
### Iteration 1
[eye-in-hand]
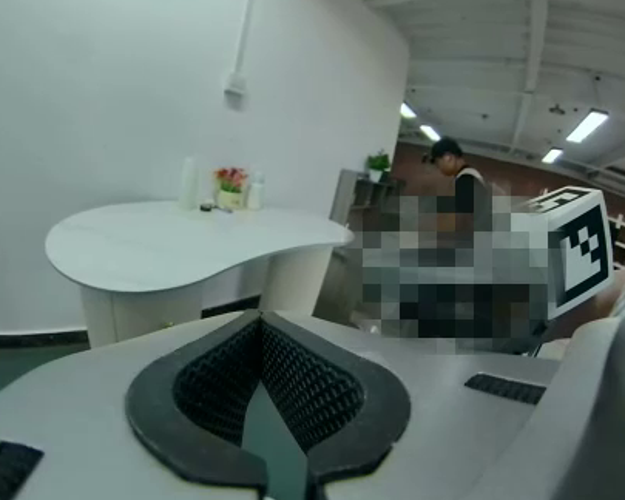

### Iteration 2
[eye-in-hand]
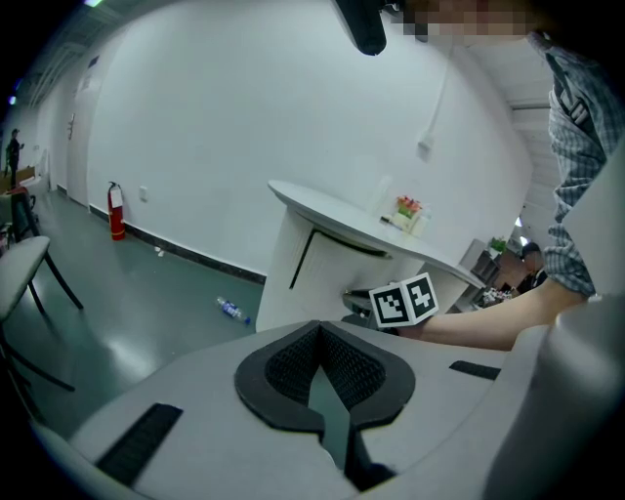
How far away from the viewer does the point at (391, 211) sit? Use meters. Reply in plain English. The camera is 0.86 m from the point at (391, 211).
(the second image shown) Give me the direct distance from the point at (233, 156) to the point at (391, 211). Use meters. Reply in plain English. Around 0.99 m.
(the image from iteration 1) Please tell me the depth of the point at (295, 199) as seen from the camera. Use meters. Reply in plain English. 1.45 m, roughly.
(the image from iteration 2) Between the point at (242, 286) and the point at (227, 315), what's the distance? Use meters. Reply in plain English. I get 0.27 m.
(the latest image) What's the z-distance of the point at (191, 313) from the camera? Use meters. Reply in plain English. That's 0.66 m.
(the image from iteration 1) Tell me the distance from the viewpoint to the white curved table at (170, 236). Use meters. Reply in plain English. Depth: 0.61 m.
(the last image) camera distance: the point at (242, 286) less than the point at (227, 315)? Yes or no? No
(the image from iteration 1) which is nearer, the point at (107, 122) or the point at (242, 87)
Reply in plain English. The point at (107, 122) is in front.
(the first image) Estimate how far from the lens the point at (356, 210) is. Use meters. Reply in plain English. 1.81 m from the camera.
